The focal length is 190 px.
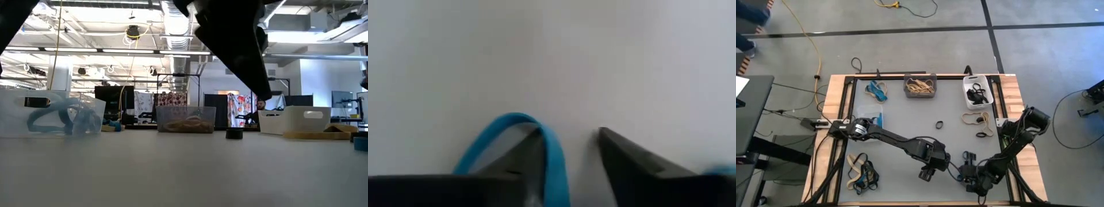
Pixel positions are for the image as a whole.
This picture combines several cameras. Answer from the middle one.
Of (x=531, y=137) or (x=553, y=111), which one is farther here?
(x=553, y=111)

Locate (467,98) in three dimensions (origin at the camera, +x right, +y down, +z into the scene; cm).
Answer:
(-5.5, -0.3, 11.5)

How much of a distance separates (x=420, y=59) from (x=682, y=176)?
150 millimetres

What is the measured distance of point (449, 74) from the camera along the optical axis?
0.119 meters

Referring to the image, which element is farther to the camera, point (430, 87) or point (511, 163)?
point (430, 87)

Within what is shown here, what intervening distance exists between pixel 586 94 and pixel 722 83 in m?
0.091

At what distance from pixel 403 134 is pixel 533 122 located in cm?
7.7

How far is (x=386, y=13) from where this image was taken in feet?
0.423

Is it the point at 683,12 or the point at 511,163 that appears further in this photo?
the point at 683,12

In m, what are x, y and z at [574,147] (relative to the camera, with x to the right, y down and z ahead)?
(0.011, 0.025, 0.110)

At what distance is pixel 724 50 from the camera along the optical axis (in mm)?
129

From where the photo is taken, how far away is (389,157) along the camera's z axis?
0.105 metres

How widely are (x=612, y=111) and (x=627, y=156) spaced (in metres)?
0.046

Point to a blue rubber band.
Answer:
(555, 164)

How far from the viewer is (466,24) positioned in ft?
0.422

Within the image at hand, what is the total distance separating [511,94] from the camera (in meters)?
0.117

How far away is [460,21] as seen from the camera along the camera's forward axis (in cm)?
12.9

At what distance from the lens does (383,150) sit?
0.349ft
